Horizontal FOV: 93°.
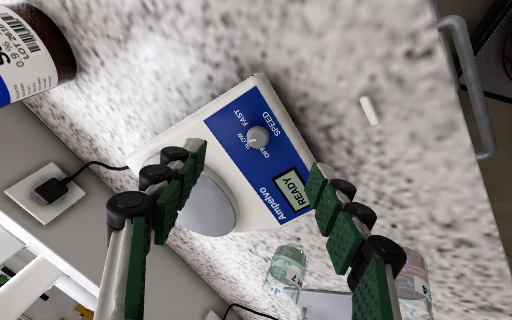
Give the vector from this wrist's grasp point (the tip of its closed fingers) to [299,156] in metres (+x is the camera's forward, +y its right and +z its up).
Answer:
(0.091, 0.042, 0.014)

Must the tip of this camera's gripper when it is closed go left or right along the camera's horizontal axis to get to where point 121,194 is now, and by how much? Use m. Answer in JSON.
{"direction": "left", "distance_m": 0.050}

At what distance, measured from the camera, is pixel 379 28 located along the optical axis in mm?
181

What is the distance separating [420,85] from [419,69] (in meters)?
0.013

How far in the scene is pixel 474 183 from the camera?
0.726 feet

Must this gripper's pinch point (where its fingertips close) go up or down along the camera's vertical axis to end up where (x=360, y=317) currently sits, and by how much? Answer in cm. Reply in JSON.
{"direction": "down", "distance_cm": 4.1}

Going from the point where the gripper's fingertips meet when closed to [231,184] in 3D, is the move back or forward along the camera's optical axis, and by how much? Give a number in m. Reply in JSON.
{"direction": "forward", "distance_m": 0.115}

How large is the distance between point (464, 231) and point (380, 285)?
10.04 inches

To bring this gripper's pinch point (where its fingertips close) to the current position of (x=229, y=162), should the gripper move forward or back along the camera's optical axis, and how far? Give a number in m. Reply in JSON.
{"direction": "forward", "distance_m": 0.095}

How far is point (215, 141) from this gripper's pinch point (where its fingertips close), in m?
0.099

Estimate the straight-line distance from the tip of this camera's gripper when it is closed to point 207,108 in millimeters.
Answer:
107

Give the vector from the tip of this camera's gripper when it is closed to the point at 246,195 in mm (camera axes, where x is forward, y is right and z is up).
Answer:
(116, -11, -28)

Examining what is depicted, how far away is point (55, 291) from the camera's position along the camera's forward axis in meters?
5.087

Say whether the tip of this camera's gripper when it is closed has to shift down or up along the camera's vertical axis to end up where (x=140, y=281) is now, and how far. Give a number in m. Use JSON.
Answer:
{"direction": "down", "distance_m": 0.020}

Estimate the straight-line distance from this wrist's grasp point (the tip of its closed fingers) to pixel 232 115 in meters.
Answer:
0.094

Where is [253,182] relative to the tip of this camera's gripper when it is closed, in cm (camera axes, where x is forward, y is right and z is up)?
(10.4, -0.4, -1.3)

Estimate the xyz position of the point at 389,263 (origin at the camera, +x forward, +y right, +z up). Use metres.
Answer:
(0.088, 0.049, -0.038)

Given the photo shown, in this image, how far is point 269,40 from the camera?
0.713 ft

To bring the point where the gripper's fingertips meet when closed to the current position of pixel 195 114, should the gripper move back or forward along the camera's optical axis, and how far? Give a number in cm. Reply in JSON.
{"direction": "forward", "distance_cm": 8.4}

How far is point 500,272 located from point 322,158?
232 mm
